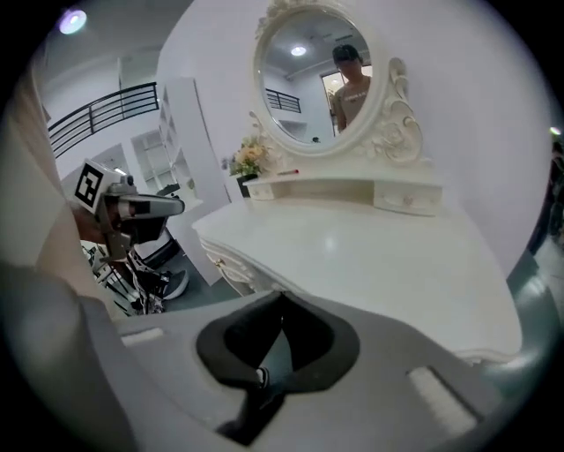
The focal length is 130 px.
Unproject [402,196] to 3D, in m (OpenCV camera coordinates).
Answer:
(0.300, -0.065, 0.262)

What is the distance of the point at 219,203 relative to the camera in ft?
3.908

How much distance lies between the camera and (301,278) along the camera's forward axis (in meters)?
0.204

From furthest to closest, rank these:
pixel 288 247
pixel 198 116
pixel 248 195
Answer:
pixel 198 116
pixel 248 195
pixel 288 247

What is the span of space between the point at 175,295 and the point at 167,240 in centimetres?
140.5

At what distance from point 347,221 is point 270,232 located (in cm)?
20.1

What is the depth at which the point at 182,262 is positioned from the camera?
6.713 feet

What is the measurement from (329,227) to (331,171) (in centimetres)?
23.5

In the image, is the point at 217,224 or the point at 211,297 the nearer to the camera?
the point at 217,224

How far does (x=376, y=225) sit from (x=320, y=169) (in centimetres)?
31.8

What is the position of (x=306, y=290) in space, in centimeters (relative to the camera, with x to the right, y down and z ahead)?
(3.6, 10.1, 18.2)

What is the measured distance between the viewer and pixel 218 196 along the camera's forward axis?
1.165 m

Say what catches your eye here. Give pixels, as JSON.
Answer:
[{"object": "small knob", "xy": [218, 260]}]

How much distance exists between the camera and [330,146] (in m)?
0.421

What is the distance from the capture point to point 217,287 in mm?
1459

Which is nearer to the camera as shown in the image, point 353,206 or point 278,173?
point 353,206

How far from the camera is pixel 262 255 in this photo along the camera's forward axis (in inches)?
10.90

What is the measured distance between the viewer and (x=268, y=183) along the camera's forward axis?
56.5cm
